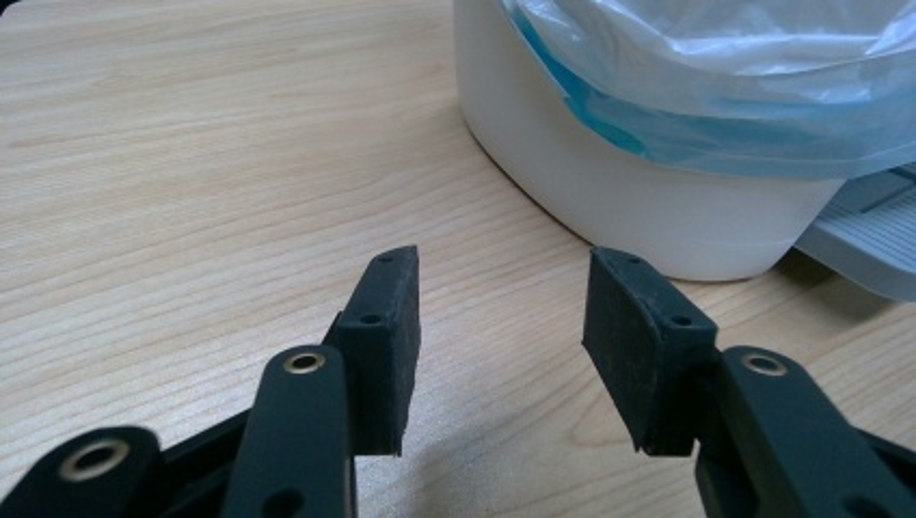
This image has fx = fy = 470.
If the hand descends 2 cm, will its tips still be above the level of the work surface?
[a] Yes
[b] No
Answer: a
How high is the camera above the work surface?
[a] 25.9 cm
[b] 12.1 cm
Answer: b
